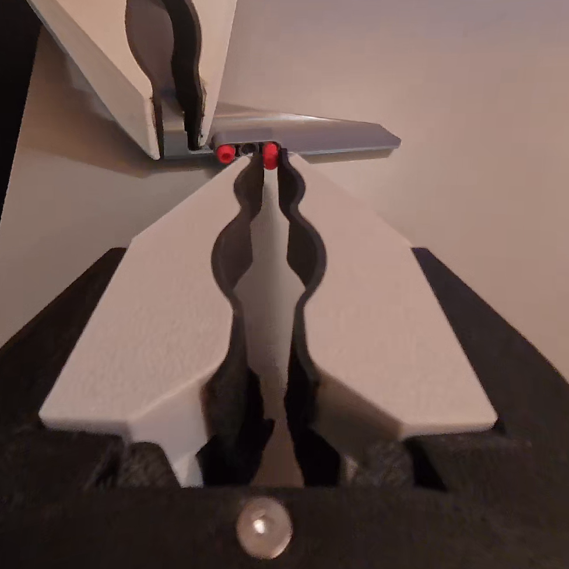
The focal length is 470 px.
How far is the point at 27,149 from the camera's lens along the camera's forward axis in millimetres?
144

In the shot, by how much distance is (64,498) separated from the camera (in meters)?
0.06

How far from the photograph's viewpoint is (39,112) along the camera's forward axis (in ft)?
0.48

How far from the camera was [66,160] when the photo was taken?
14.7cm

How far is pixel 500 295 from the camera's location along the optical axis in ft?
0.58

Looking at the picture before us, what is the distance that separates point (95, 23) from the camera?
0.11 meters

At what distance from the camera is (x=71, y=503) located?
0.183ft

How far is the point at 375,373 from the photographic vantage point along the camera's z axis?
74 mm

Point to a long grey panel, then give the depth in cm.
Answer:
(315, 130), 16.5 cm

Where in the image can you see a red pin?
(270, 154)
